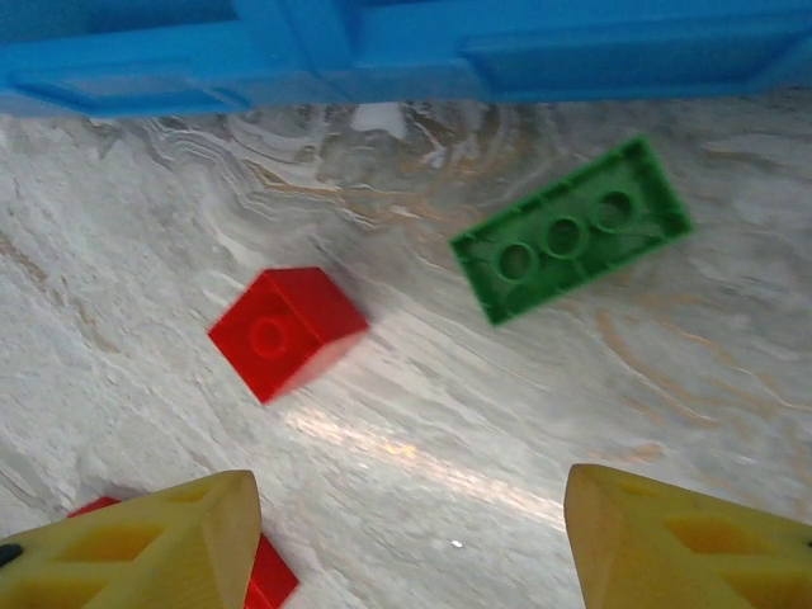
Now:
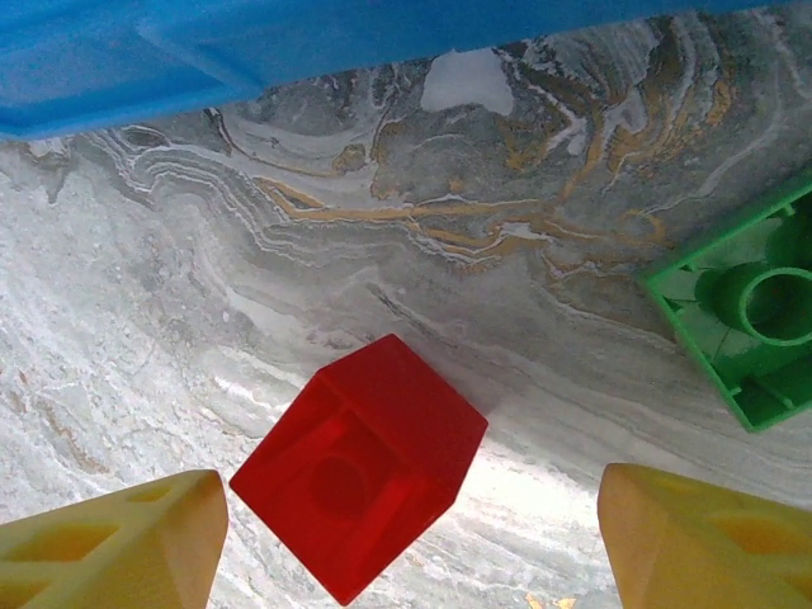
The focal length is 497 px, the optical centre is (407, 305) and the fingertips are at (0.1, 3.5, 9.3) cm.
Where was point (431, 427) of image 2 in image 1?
[327, 316]
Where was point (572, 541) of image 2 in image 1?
[416, 409]
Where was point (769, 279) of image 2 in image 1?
[513, 248]
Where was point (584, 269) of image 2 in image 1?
[436, 238]
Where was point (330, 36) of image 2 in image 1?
[288, 92]
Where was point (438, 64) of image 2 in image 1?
[364, 102]
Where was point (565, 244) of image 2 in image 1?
[426, 221]
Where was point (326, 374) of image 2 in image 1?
[268, 275]
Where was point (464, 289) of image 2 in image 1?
[366, 244]
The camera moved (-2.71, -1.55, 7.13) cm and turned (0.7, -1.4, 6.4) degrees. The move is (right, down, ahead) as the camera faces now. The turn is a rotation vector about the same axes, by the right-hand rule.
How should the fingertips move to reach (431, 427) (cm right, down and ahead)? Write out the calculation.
Match in image 1: (327, 316)
Lens distortion: small
With the camera's turn undone = (327, 316) rotated by (-0.7, 1.4, -6.4) degrees = (341, 330)
Disparity in y = 330 - 427 = -97 px
Pixels from centre = 330 - 305 = 25 px
Depth = (focal length * move down - pixels from centre * move ahead) / disparity = (497 * (-1.55) - 25 * 7.13) / (-97) = (-770.35 - 178.25) / (-97) = -948.6 / (-97) = 9.8 cm
Right of the camera = (x - centre x) * depth / focal length = (431 - 407) * 9.8 / 497 = 0.5 cm
Down from the camera = (y - centre y) * depth / focal length = (427 - 305) * 9.8 / 497 = 2.4 cm
From the fingertips = (right, down, depth) - fingertips = (0.5, 2.4, 9.8) - (0.1, 3.5, 9.3) = (0.4, -1.1, 0.5) cm
Between the fingers? maybe
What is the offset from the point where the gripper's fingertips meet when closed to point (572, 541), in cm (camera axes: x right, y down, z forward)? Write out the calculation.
Match in image 1: (416, 409)
Lens distortion: small
With the camera's turn undone = (416, 409) rotated by (-0.7, 1.4, -6.4) degrees = (440, 413)
Disparity in x = 440 - 572 = -132 px
Pixels from centre = 440 - 407 = 33 px
Depth = (focal length * move right - pixels from centre * move ahead) / disparity = (497 * (-2.71) - 33 * 7.13) / (-132) = (-1346.87 - 235.29) / (-132) = -1582.16 / (-132) = 12.0 cm
Right of the camera = (x - centre x) * depth / focal length = (572 - 407) * 12.0 / 497 = 4.0 cm
Down from the camera = (y - centre y) * depth / focal length = (541 - 305) * 12.0 / 497 = 5.7 cm
From the fingertips = (right, down, depth) - fingertips = (4.0, 5.7, 12.0) - (0.1, 3.5, 9.3) = (3.9, 2.2, 2.7) cm
Between the fingers? no
